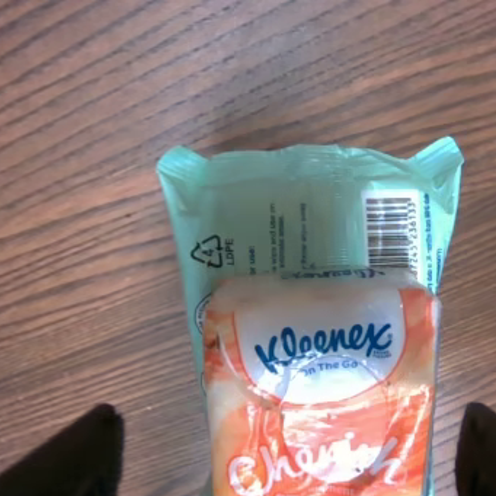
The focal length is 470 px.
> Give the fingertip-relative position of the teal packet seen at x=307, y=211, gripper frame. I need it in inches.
Right 0.3 inches, then up 1.2 inches, then forward 1.8 inches
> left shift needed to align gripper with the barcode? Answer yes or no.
No
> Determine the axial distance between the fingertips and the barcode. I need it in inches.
Approx. 1.9 inches
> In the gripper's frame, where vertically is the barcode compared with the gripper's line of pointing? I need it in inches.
Up 1.2 inches
